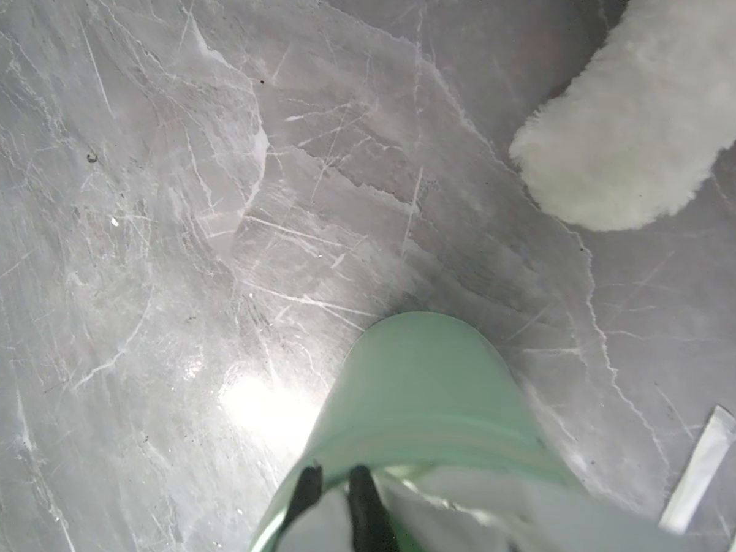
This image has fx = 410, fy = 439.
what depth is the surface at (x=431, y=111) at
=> ~9.3 inches
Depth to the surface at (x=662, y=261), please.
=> ~9.2 inches
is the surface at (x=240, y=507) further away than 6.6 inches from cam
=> Yep
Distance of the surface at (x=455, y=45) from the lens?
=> ~9.1 inches
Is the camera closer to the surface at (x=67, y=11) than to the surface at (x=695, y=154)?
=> Nope
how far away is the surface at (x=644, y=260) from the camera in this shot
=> ~9.3 inches
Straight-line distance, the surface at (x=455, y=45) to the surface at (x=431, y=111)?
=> ~1.4 inches
